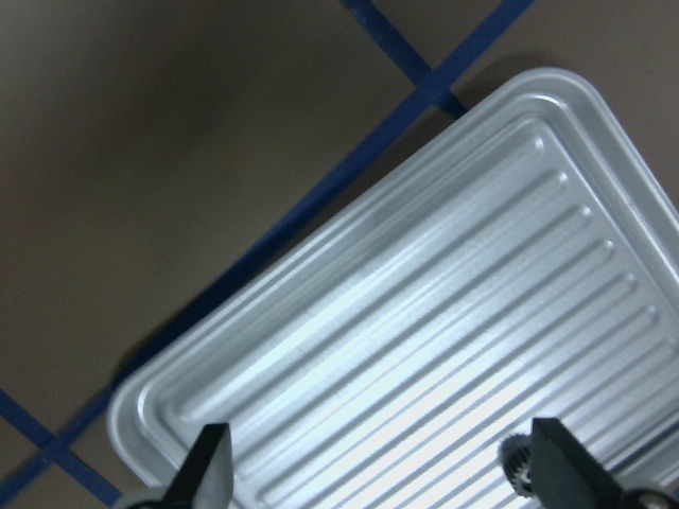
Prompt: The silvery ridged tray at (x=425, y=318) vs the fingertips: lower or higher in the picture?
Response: Higher.

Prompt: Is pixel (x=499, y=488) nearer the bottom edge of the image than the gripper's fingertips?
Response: Yep.

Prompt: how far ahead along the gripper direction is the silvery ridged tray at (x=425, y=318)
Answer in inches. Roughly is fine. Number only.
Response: 3

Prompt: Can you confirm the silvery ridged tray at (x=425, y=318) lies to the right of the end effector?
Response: Yep.

